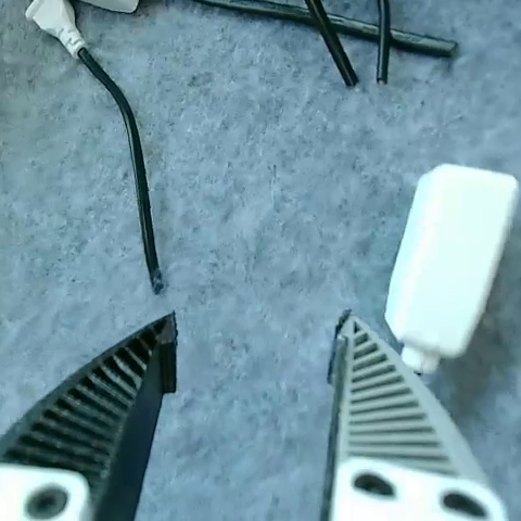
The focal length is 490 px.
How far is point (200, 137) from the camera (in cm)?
18.9
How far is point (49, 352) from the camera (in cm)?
22.1
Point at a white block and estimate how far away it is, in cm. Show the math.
Location: (449, 258)
Edges: (398, 254), (492, 282)
Span in pixels = √((492 - 398)² + (282 - 254)²) = 98 px
Actual span ≈ 2.6 cm
Distance from the camera = focal length × actual span / span in pixels = 490 × 2.6 / 98 = 13.0 cm
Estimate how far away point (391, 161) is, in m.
0.156
